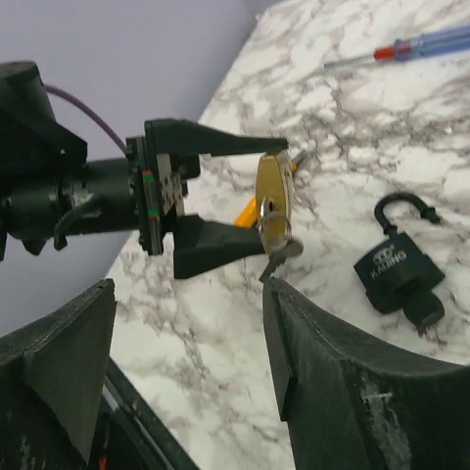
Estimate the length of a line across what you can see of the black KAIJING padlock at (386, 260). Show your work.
Actual size ≈ 5.8 cm
Edges: (358, 260), (432, 260)
Apparent size = 432 - 358 = 74 px
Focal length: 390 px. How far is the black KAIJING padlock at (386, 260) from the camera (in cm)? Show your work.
Distance = focal length · actual size / apparent size = 390 · 5.8 / 74 = 30.6 cm
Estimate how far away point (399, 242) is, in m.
0.32
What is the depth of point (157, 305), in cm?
54.5
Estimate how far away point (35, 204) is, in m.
0.27
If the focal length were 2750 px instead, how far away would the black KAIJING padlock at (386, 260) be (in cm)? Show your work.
Distance = focal length · actual size / apparent size = 2750 · 5.8 / 74 = 215.5 cm
